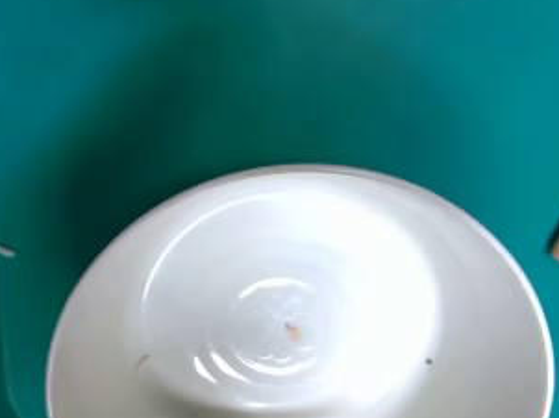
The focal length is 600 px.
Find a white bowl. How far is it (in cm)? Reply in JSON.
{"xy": [302, 331], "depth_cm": 18.5}
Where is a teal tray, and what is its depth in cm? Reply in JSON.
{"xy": [137, 60], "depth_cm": 16.1}
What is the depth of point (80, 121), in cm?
16.7
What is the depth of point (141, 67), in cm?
16.1
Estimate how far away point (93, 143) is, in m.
0.169
